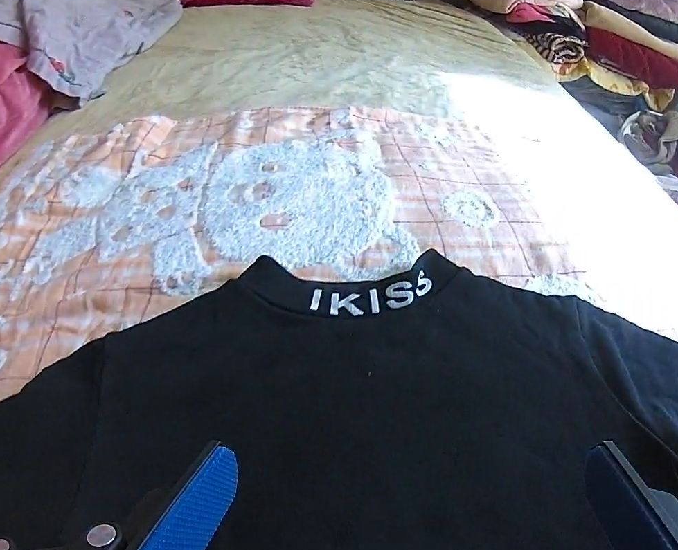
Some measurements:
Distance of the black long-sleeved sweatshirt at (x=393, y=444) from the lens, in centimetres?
22.6
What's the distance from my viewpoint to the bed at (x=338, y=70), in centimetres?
68.8
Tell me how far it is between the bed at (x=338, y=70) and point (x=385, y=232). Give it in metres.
0.448
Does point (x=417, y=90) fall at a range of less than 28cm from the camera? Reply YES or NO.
NO.
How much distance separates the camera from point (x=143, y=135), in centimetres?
46.2
